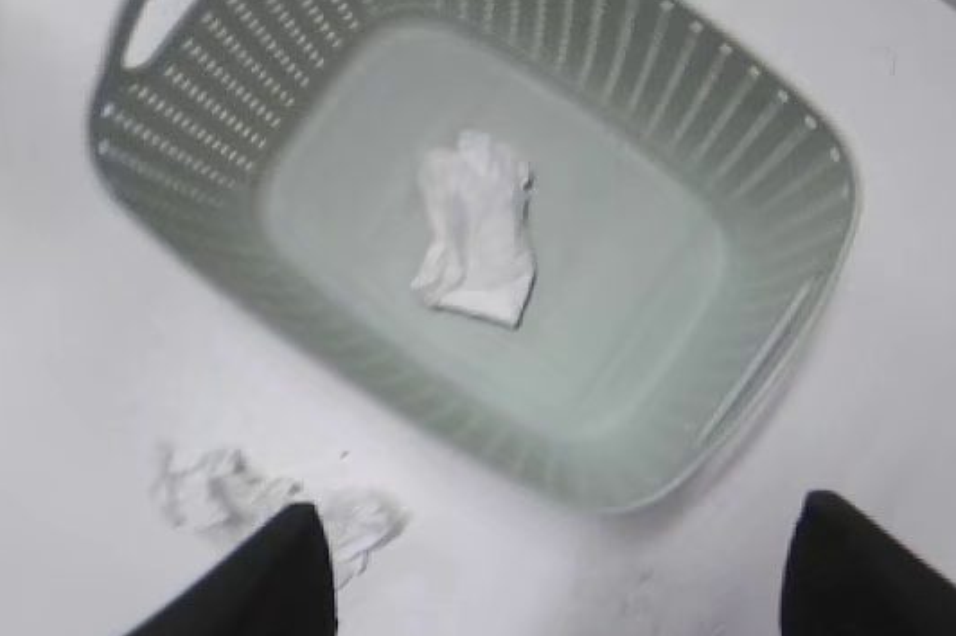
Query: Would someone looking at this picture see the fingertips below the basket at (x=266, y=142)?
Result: Yes
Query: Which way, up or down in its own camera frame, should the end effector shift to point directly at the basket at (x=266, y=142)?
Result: Up
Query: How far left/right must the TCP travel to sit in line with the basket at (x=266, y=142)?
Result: Left 10.3 centimetres
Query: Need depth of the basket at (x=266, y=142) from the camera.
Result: 32.2 centimetres
